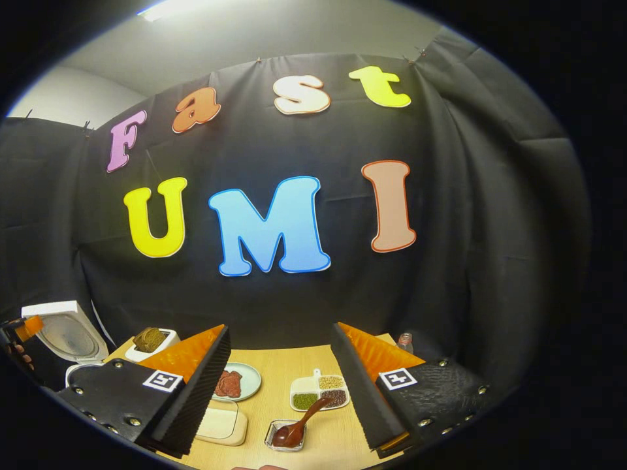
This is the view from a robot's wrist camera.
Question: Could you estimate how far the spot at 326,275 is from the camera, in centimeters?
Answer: about 57 cm

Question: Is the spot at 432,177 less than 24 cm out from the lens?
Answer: nope

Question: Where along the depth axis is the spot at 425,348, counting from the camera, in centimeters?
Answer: about 61 cm

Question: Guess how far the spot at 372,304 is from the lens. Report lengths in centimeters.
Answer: about 60 cm

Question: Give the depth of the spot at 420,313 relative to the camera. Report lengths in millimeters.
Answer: about 609 mm

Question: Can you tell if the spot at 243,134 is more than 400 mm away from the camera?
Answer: yep

